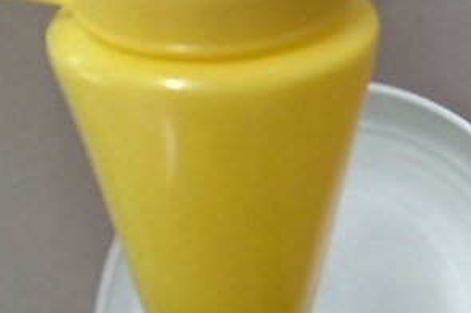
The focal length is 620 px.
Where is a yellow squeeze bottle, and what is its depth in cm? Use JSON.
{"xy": [214, 39], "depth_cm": 7.7}
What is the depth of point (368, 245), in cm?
25.5
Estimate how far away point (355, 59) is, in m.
0.09
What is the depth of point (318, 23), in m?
0.08
